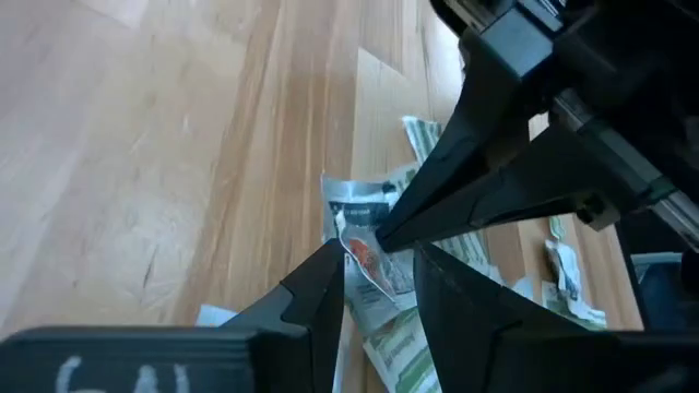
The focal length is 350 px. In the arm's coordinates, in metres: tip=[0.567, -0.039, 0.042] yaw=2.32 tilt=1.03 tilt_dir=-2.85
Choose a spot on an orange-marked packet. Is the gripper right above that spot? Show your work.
Orange-marked packet: at (366, 262)
Where the gripper would land: (348, 276)
Offset right in the image ≈ 0.007 m
Offset up in the image ≈ 0.006 m
Image right, in the arm's axes = (cos(yaw), sin(yaw)) = (cos(2.32), sin(2.32)) = (-0.681, 0.732)
Image up, in the arm's axes = (-sin(yaw), cos(yaw)) = (-0.732, -0.681)
Move = offset right × image right + offset up × image up = 0.007 × (-0.681, 0.732) + 0.006 × (-0.732, -0.681) = (-0.009, 0.001) m
Goal = tip + move = (0.567, -0.039) + (-0.009, 0.001) = (0.558, -0.038) m
Length of the move = √((-0.009)² + 0.001²) = 0.009 m
Lined up (within 0.02 m)? 0.009 < 0.02, so yes
